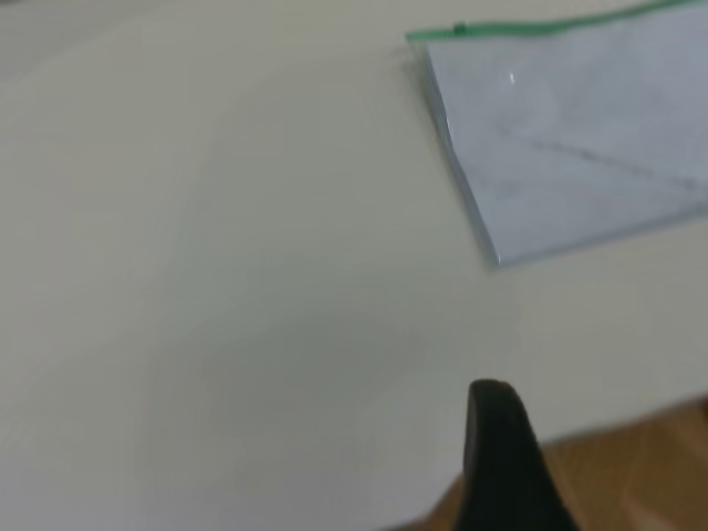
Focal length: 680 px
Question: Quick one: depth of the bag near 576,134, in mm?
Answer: 598

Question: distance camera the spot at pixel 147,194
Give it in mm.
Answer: 587

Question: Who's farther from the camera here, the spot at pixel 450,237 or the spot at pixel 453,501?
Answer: spot at pixel 450,237

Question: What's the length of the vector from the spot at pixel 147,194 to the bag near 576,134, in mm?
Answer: 377

